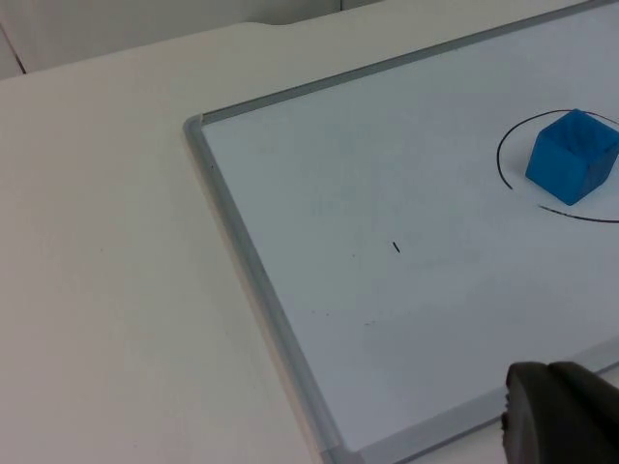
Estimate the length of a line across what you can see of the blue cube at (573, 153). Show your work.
True span ≈ 7.0 cm
Edges: (551, 193), (594, 118)
Apparent span = sqrt((594 - 551)^2 + (193 - 118)^2) = 86 px
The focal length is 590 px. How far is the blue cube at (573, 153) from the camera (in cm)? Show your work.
Depth = focal length * true span / apparent span = 590 * 7.0 / 86 = 48.0 cm
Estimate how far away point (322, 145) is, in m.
0.576
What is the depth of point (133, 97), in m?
0.644
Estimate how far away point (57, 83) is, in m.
0.667
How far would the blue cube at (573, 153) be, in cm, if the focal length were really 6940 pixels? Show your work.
Depth = focal length * true span / apparent span = 6940 * 7.0 / 86 = 564.9 cm
